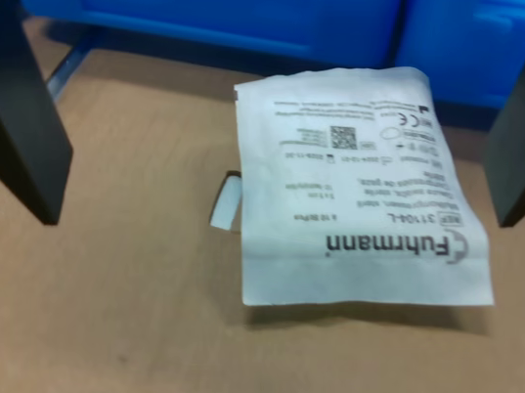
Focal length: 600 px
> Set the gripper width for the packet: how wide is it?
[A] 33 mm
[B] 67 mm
[B]
